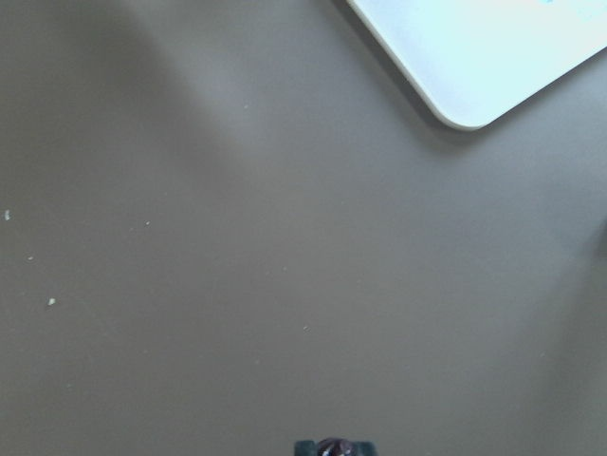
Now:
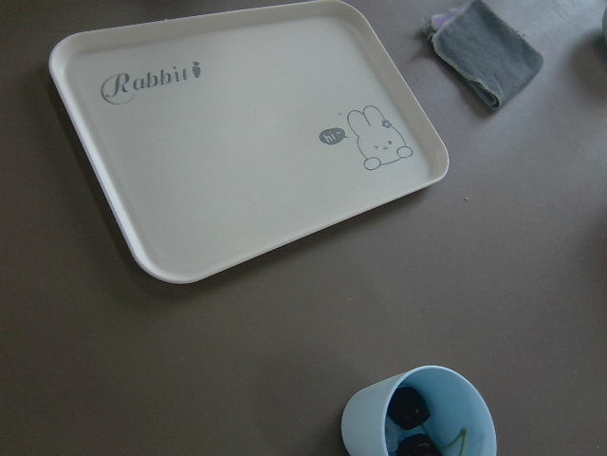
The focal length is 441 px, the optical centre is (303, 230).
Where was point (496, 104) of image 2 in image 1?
out of view
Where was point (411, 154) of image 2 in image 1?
out of view
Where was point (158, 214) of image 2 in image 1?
[435, 79]
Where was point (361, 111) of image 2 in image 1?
out of view
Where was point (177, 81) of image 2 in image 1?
out of view
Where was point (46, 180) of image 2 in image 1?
[349, 66]
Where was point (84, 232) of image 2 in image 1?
[389, 100]
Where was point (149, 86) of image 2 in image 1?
out of view
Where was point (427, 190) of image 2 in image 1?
out of view
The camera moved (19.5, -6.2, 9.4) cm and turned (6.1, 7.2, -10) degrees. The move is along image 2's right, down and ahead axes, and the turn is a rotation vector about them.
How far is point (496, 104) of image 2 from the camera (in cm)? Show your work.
Same point in image 1: out of view, so can't triangulate
Depth by eye ≈ 48.9 cm
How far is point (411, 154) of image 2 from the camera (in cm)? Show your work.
Same point in image 1: out of view, so can't triangulate
Depth by eye ≈ 43.3 cm
